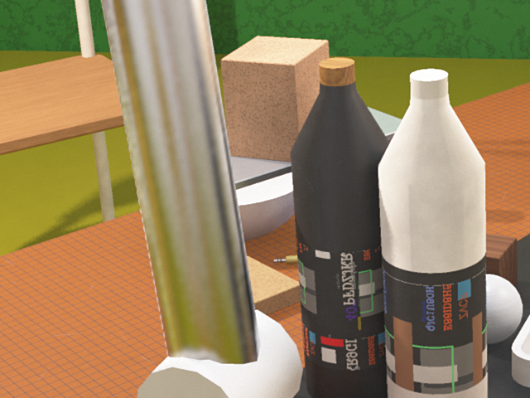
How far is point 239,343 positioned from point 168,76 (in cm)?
21.9

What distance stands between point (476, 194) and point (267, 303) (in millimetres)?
357

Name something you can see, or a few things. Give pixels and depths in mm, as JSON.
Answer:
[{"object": "bottle", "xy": [433, 250], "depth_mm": 1119}]

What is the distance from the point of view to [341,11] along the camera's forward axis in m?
4.321

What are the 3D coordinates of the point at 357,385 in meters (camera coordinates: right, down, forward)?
(0.083, 0.167, 1.225)

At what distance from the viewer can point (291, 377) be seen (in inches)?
43.49

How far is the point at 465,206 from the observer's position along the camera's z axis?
43.72 inches

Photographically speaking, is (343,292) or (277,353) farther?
(343,292)

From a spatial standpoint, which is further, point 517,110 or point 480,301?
point 517,110

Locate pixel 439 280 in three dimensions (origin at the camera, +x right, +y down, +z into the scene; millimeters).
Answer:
(144, 67, 1129)

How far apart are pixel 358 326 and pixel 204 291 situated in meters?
0.219

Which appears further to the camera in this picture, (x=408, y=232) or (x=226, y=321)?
(x=408, y=232)

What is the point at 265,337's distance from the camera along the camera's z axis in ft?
3.590

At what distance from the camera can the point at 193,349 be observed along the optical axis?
1.048m

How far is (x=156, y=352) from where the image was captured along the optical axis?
1.358 m

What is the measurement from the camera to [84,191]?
11.360ft

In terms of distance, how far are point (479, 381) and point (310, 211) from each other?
208 mm

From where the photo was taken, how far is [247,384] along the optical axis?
1.051m
